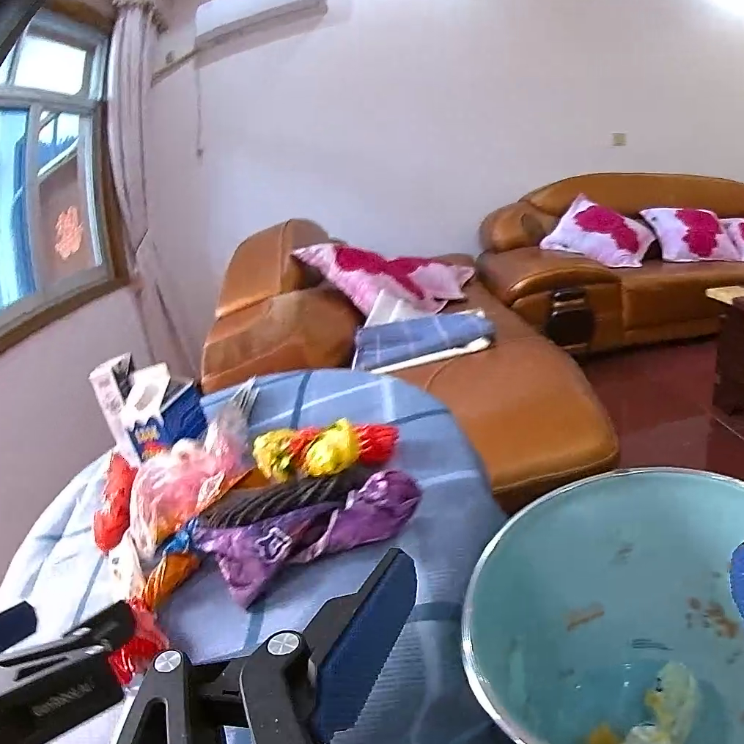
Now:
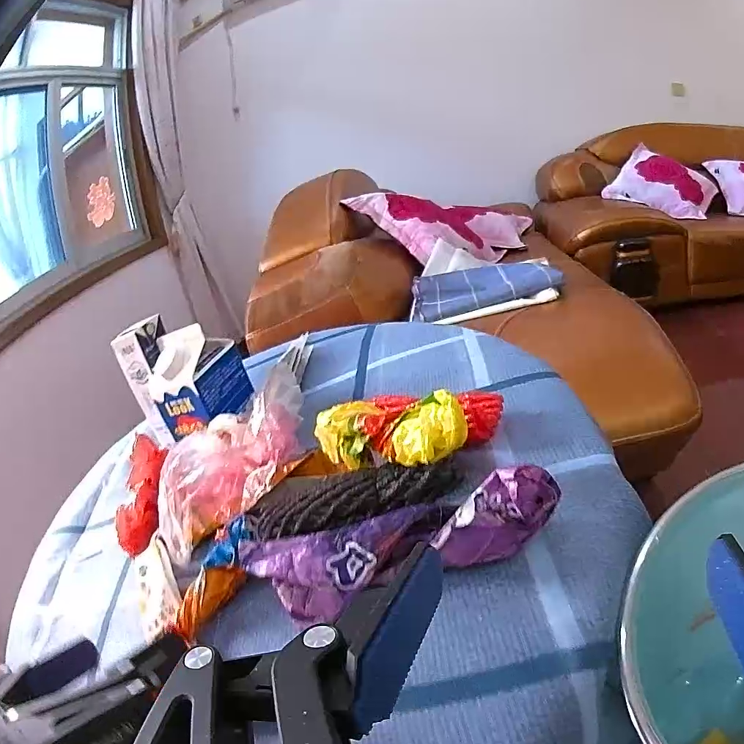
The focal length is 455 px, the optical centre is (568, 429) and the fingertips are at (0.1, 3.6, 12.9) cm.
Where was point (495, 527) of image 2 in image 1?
[370, 514]
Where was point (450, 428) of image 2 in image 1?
[345, 446]
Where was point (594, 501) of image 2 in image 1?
[458, 505]
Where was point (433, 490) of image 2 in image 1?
[338, 495]
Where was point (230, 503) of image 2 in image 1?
[188, 505]
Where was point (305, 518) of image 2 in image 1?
[244, 516]
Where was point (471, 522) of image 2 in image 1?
[351, 509]
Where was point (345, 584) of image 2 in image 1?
[268, 558]
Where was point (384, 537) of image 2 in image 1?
[297, 524]
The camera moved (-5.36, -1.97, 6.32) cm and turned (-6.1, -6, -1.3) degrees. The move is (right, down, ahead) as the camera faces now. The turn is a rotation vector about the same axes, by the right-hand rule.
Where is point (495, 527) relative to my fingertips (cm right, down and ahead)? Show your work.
Match in image 1: (370, 514)
Lens distortion: too large to triangulate
Depth by eye: about 17.3 cm
Right of the camera = (x - centre x) * depth / focal length = (495 - 568) * 17.3 / 455 = -2.8 cm
Down from the camera = (y - centre y) * depth / focal length = (527 - 429) * 17.3 / 455 = 3.7 cm
Offset = (right, down, depth) - fingertips = (-2.8, 3.7, 17.3) - (0.1, 3.6, 12.9) = (-2.9, 0.1, 4.4) cm
Between the fingers? no
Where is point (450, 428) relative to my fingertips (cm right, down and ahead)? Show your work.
Match in image 1: (345, 446)
Lens distortion: too large to triangulate
Depth by eye: about 19.8 cm
Right of the camera: about -5.3 cm
Down from the camera: about -0.1 cm
Offset = (right, down, depth) - fingertips = (-5.3, -0.1, 19.8) - (0.1, 3.6, 12.9) = (-5.4, -3.7, 6.9) cm
Between the fingers? no
